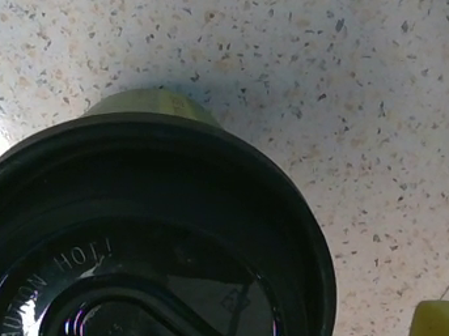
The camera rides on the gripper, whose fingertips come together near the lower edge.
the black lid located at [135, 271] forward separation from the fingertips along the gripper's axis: 6 mm
